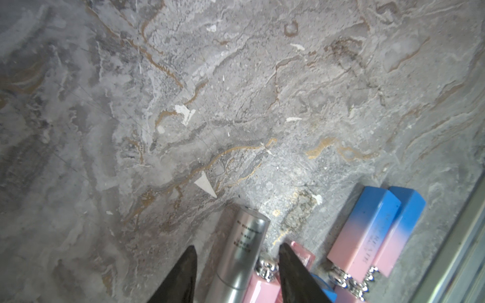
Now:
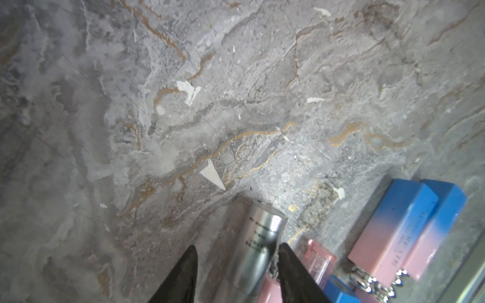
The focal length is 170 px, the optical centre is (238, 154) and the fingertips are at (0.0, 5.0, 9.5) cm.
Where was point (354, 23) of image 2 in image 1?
[324, 55]
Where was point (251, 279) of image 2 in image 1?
[239, 276]
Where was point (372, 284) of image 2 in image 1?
[347, 280]
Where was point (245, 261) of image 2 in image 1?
[234, 260]
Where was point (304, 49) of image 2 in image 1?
[283, 77]
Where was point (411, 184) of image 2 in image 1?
[378, 190]
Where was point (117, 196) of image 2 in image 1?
[121, 204]
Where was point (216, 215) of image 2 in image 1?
[209, 220]
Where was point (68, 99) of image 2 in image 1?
[82, 121]
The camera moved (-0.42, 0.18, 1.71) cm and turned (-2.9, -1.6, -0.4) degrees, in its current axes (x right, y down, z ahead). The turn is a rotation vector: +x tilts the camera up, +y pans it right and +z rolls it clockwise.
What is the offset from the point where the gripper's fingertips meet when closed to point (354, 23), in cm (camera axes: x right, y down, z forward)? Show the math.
Same point in image 1: (324, 55)
Lens distortion: small
Corrected for the turn = (324, 55) rotated by (2.9, 1.6, 0.4) degrees = (334, 42)
Disparity in x = 334 - 354 = -20 px
Pixels from centre = 334 - 238 = 96 px
Depth = (focal length * move right - pixels from centre * move ahead) / disparity = (170 * (-0.42) - 96 * 1.71) / (-20) = (-71.4 - 164.16) / (-20) = -235.56 / (-20) = 11.8 cm
Right of the camera: about 8.1 cm
Down from the camera: about -8.6 cm
Offset = (right, down, depth) - fingertips = (8.1, -8.6, 11.8) - (0.0, 5.0, 9.5) = (8.1, -13.6, 2.3) cm
Is that point where the fingertips would close? no
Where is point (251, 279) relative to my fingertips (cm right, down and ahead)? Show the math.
Same point in image 1: (239, 276)
Lens distortion: small
Corrected for the turn = (239, 276) rotated by (2.9, 1.6, 0.4) degrees = (243, 263)
Disparity in y = 263 - 279 = -16 px
Pixels from centre = 263 - 154 = 109 px
Depth = (focal length * move down - pixels from centre * move ahead) / disparity = (170 * 0.18 - 109 * 1.71) / (-16) = (30.6 - 186.39) / (-16) = -155.79 / (-16) = 9.7 cm
Right of the camera: about 0.8 cm
Down from the camera: about 6.7 cm
Offset = (right, down, depth) - fingertips = (0.8, 6.7, 9.7) - (0.0, 5.0, 9.5) = (0.8, 1.7, 0.2) cm
Is that point where the fingertips would close? maybe
